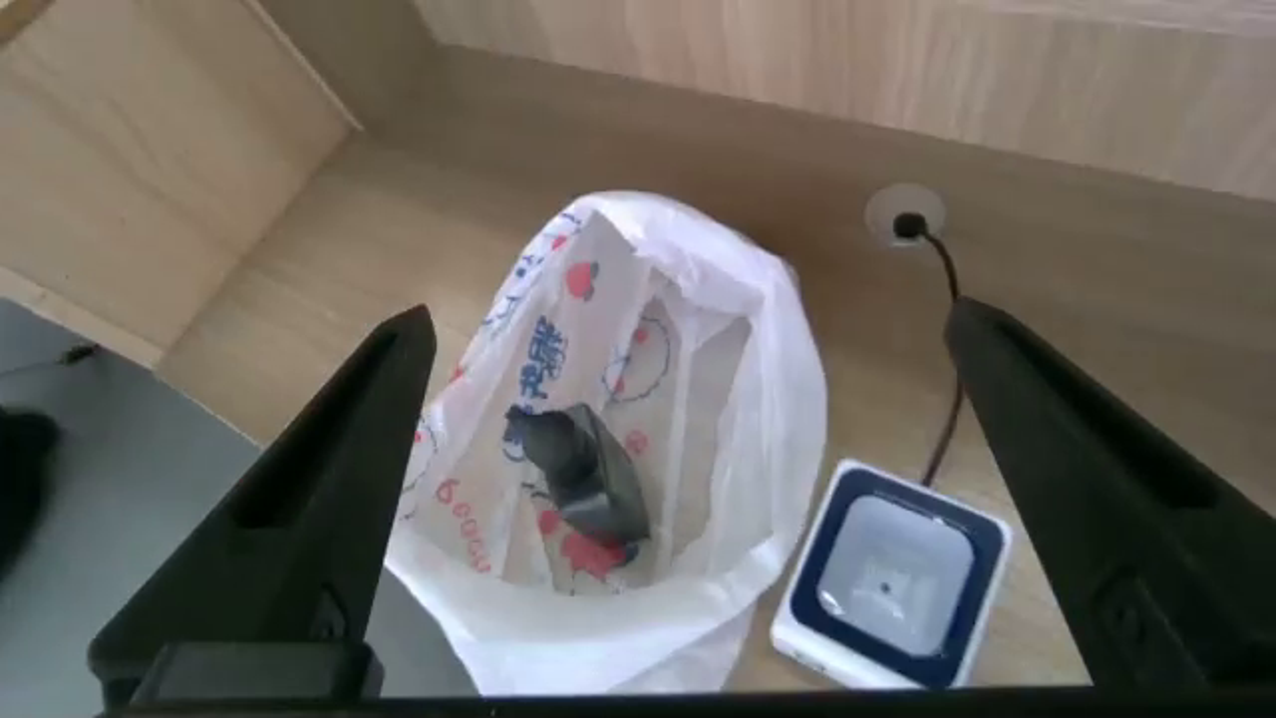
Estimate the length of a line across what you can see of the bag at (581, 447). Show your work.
True size ~ 23.2 cm
Opposite edges: (450, 380), (789, 555)
Size in the image = sqrt((789 - 450)**2 + (555 - 380)**2) = 382 px
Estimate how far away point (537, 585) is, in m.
0.43
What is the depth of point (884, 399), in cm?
43.6
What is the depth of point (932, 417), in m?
0.42
